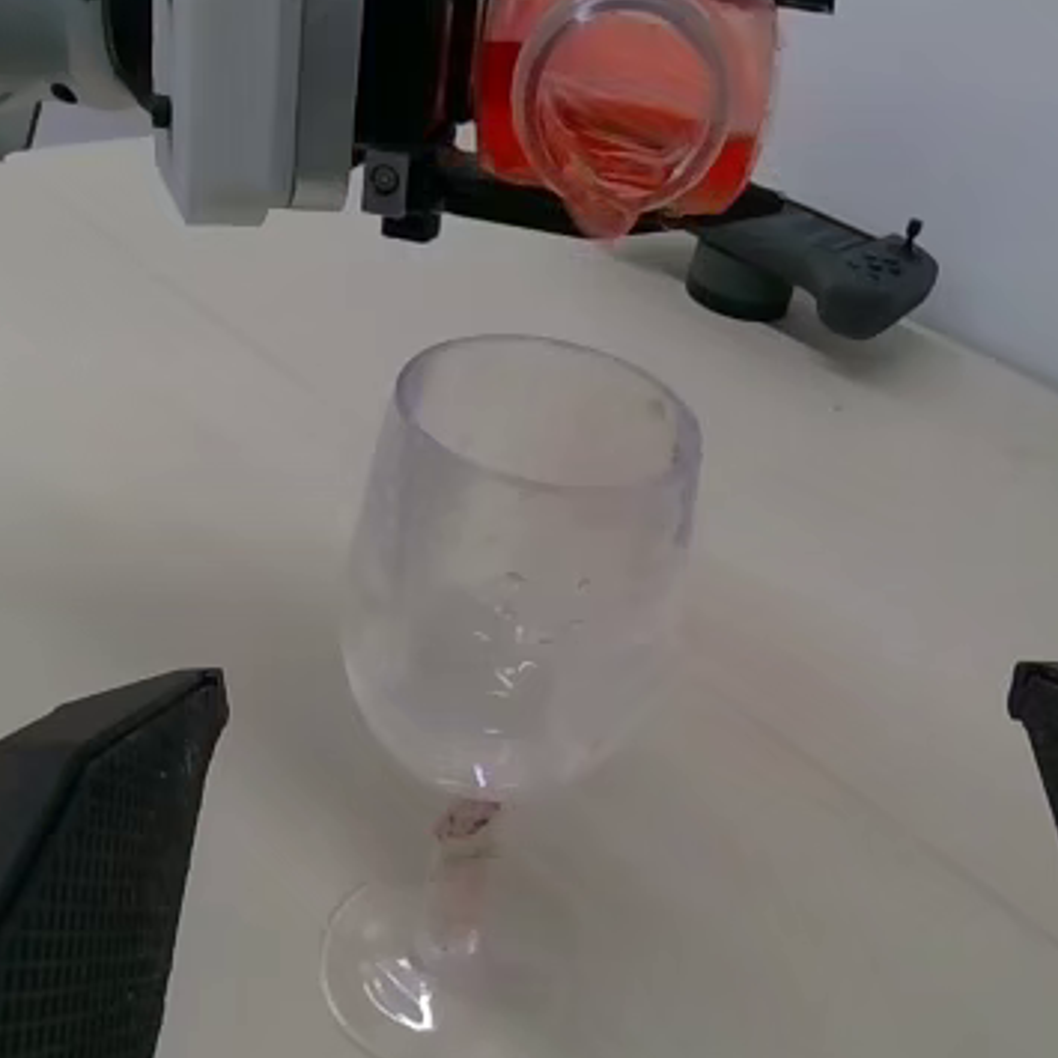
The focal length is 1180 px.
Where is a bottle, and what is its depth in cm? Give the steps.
Location: (627, 75)
Edge pixels: (479, 80), (765, 126)
Size in the image = sqrt((765 - 479)^2 + (126 - 80)^2) = 290 px
Actual size ≈ 5.2 cm
Depth = focal length * actual size / size in the image = 1180 * 5.2 / 290 = 21.2 cm
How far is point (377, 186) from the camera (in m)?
0.238
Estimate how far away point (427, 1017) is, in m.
0.298
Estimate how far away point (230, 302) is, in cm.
60.4
